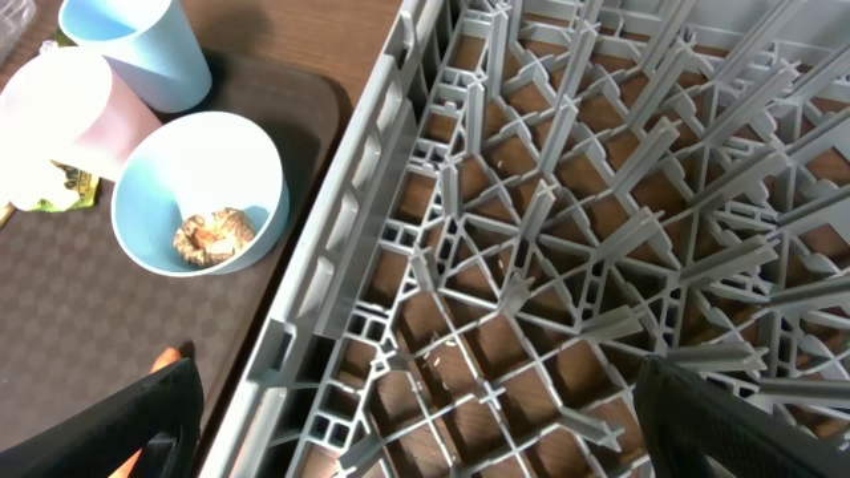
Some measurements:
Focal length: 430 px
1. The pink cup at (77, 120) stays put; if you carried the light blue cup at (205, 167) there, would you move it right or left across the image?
left
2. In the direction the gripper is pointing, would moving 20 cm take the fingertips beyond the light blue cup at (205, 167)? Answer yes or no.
no
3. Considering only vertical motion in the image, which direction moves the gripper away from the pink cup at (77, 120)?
down
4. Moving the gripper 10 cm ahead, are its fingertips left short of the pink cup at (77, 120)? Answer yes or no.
yes
